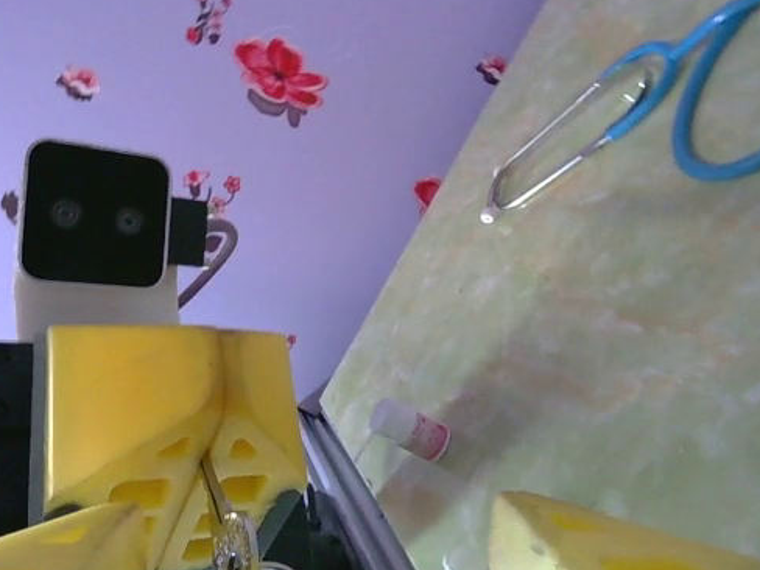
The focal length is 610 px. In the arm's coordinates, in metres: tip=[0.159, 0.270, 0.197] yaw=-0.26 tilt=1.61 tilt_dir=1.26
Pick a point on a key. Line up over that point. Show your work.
Key: pixel (212, 489)
Going straight down, the gripper lands: below the picture
Offset right in the picture ≈ -0.017 m
Offset up in the picture ≈ 0.018 m
Picture right, in the arm's axes = (cos(yaw), sin(yaw)) = (cos(-0.26), sin(-0.26)) = (0.966, -0.257)
Picture up, in the arm's axes = (-sin(yaw), cos(yaw)) = (0.257, 0.966)
Move = offset right · picture right + offset up · picture up = -0.017 · (0.966, -0.257) + 0.018 · (0.257, 0.966) = (-0.012, 0.022) m
Goal = tip + move = (0.159, 0.270) + (-0.012, 0.022) = (0.147, 0.292) m
Length of the move = √((-0.012)² + 0.022²) = 0.025 m
Already lined up (within 0.02 m)? 0.025 ≥ 0.02, so no
